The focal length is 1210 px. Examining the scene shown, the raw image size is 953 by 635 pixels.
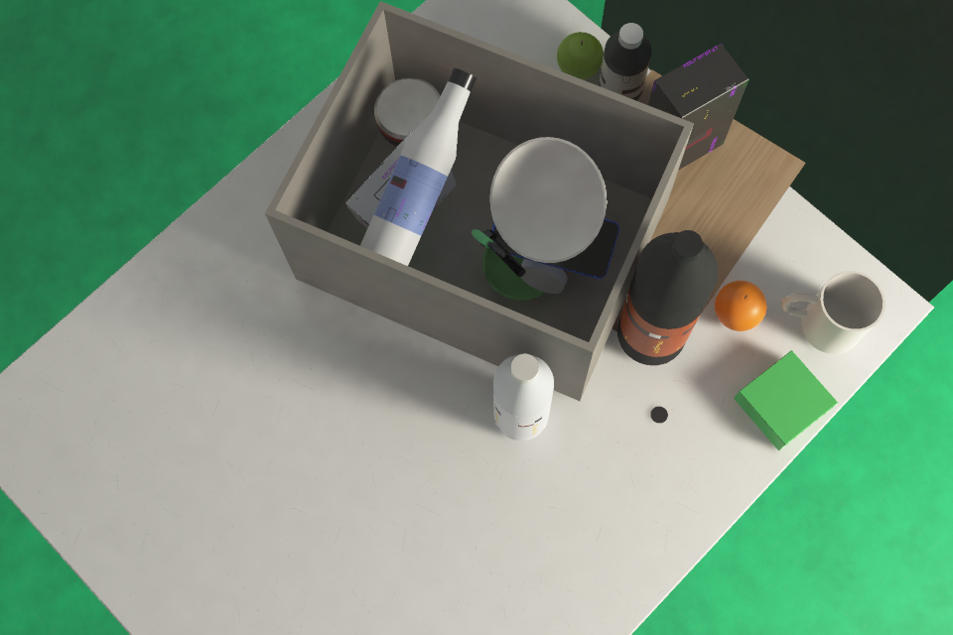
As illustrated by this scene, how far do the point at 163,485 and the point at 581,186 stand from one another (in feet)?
2.064

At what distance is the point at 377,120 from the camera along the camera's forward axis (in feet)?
4.893

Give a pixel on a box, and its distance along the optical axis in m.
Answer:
[785,400], 1.475 m

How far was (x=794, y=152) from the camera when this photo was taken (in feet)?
7.079

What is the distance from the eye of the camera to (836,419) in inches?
88.56

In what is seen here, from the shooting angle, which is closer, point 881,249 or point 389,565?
point 389,565

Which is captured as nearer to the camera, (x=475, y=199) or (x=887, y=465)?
(x=475, y=199)

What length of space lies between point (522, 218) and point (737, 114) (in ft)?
2.986

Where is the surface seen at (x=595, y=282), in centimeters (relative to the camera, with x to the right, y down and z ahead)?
(15.3, -4.5, 156.1)

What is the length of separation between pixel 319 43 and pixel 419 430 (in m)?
1.254

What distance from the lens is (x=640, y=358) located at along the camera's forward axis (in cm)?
151.2

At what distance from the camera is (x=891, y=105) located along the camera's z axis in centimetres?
184.2

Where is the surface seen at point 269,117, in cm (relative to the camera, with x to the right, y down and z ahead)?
(-42.1, -40.7, 246.0)

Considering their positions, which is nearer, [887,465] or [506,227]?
[506,227]

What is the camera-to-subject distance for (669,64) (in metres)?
2.270

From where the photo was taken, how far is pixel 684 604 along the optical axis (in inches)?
84.70

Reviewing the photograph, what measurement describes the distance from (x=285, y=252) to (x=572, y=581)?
1.731 ft

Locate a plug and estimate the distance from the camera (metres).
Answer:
(486,242), 1.415 metres

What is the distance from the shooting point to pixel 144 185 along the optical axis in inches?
95.24
